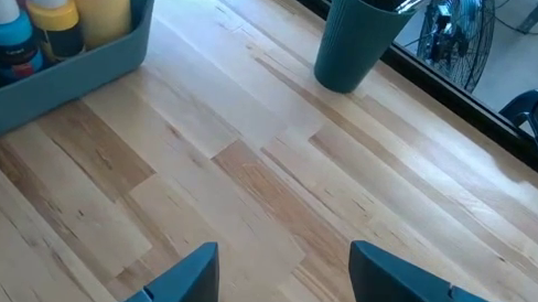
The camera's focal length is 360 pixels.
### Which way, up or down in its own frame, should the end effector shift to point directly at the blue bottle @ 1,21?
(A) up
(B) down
A

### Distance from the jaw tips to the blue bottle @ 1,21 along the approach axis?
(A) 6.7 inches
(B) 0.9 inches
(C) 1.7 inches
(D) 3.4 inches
A

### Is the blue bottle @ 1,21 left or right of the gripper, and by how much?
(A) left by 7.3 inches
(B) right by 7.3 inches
A

